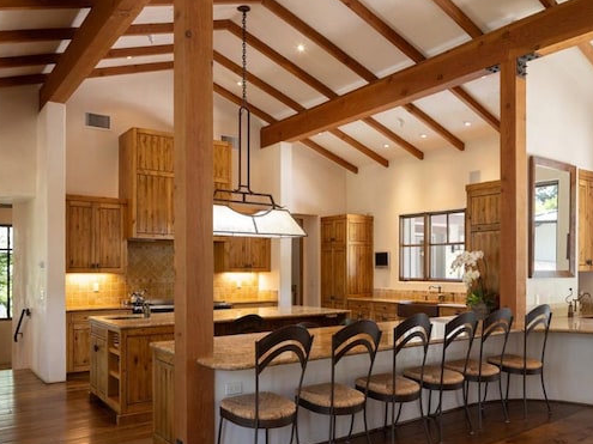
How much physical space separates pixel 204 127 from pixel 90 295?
5.10 metres

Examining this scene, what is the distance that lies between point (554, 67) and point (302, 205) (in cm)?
504

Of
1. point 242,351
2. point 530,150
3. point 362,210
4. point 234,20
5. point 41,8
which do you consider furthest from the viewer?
point 362,210

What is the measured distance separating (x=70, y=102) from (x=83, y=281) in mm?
2603

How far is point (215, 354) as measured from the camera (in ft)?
12.4

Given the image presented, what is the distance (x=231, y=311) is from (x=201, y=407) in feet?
10.0

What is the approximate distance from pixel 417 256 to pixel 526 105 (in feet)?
13.0

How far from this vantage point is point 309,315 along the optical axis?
661 centimetres

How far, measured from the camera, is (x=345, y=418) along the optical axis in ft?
14.5

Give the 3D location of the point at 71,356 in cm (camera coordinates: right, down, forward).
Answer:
(-291, 173, 723)

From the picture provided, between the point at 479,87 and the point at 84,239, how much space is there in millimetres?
5696

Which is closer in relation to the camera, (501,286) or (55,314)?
(501,286)

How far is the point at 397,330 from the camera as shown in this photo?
13.1ft

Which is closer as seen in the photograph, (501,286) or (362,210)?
(501,286)

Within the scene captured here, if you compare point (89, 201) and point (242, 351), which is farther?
point (89, 201)

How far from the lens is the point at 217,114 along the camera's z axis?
30.9 feet

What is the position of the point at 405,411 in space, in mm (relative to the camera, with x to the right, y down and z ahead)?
(954, 1656, 4824)

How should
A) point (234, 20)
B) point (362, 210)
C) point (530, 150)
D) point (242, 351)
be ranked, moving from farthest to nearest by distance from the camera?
1. point (362, 210)
2. point (234, 20)
3. point (530, 150)
4. point (242, 351)

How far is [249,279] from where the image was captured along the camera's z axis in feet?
31.6

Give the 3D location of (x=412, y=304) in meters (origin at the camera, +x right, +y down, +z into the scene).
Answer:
(1.76, 1.25, 8.35)

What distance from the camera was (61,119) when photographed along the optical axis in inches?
282

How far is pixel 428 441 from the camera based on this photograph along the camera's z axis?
169 inches

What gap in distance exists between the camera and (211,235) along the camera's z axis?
3.77 metres
